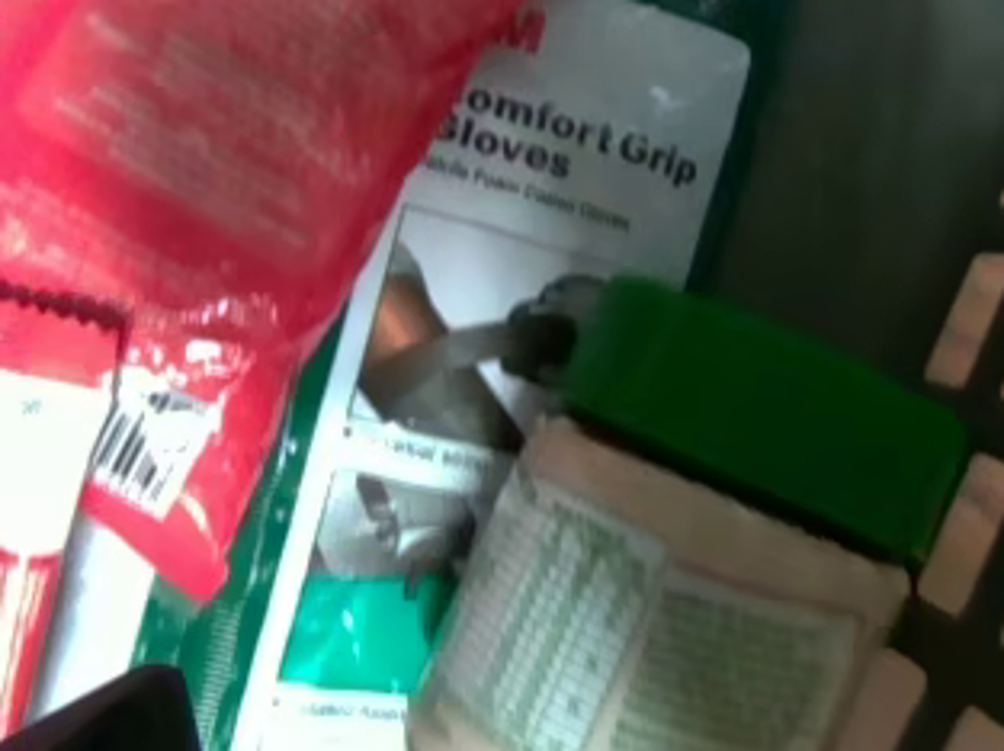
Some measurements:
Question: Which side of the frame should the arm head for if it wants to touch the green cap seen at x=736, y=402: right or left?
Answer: Right.

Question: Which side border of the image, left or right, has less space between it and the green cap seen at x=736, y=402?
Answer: Right.

